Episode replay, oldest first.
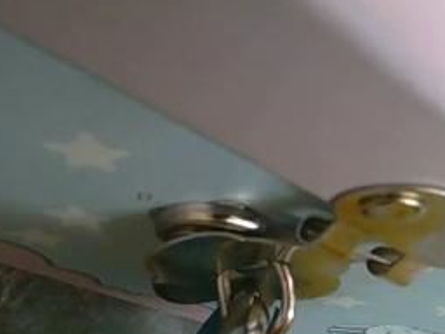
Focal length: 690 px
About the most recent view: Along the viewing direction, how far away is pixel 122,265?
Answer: 9.2 cm.
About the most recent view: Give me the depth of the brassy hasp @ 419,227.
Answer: The depth is 6.2 cm.
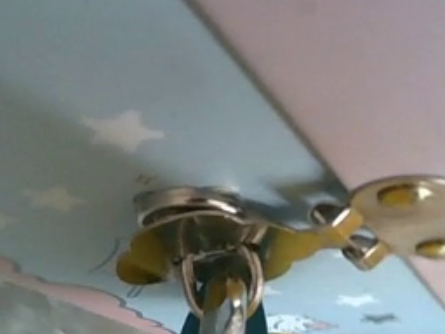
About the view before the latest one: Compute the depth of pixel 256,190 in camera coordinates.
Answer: Estimated at 6.4 cm.
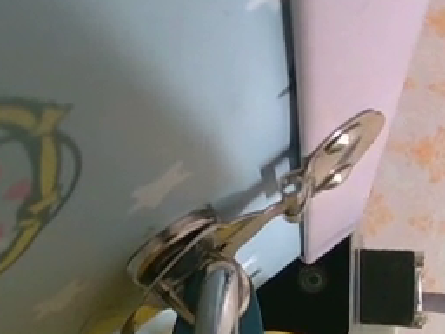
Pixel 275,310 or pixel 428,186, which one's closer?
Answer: Going with pixel 275,310.
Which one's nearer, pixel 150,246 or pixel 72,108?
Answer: Pixel 72,108, I think.
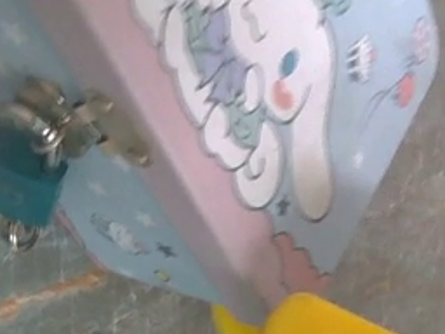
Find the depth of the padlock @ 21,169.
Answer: Roughly 16.0 cm from the viewpoint.
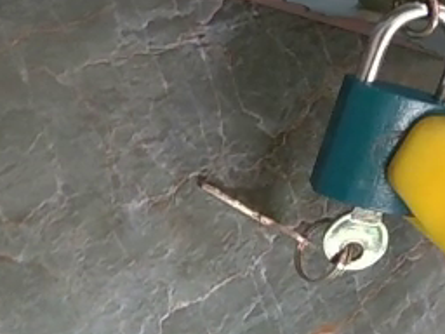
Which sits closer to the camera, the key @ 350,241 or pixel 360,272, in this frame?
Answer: The closer one is the key @ 350,241.
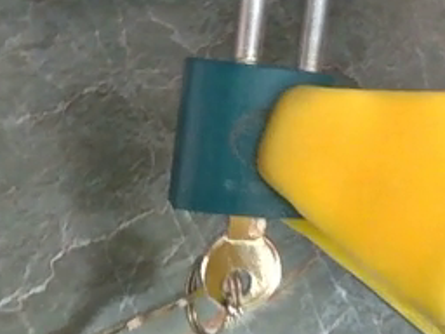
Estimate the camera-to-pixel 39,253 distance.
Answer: Approximately 12.4 cm.
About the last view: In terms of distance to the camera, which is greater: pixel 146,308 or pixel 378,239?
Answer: The more distant is pixel 146,308.
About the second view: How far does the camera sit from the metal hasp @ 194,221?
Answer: 7.9 cm, roughly.
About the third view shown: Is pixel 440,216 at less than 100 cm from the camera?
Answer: yes
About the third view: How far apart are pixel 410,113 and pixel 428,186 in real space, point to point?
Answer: Around 7.7 cm, point to point.
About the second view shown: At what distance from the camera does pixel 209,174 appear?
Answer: Looks like 7.5 cm.
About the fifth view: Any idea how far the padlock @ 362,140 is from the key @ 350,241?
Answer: Looks like 2.7 cm.
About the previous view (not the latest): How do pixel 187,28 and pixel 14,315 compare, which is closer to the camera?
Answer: Pixel 14,315 is the nearer one.
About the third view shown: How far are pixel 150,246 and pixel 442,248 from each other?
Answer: They're about 63.5 cm apart.
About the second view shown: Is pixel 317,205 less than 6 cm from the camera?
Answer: no
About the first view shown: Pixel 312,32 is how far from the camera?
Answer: I'd estimate 4.2 cm.
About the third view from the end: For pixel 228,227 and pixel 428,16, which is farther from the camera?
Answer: Pixel 428,16.
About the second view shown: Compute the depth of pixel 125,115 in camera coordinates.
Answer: Around 6.4 cm.
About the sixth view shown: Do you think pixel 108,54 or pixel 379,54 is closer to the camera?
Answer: Closer: pixel 108,54
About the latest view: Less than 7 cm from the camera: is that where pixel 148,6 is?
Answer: no
